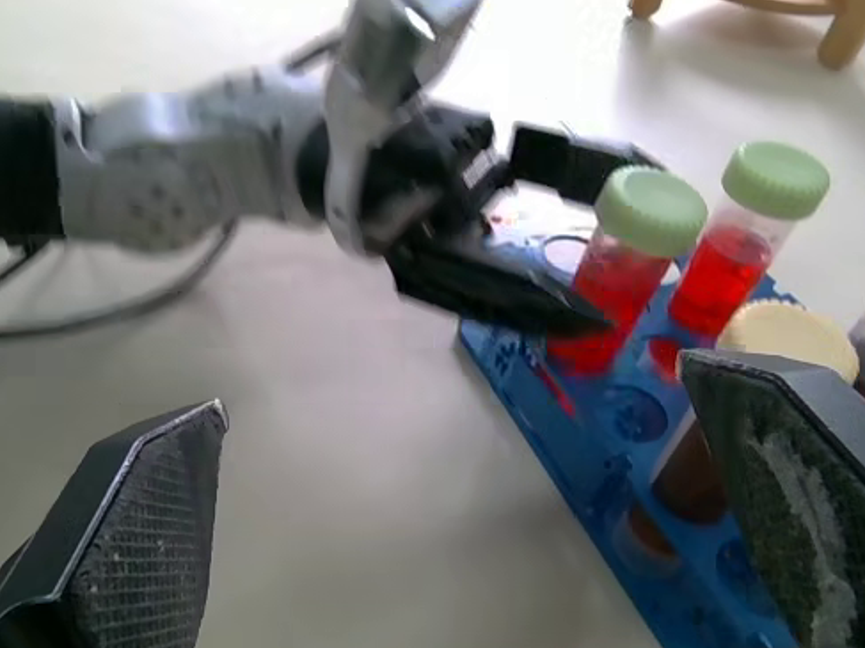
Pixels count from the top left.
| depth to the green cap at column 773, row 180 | 0.232 m |
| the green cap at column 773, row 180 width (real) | 0.032 m |
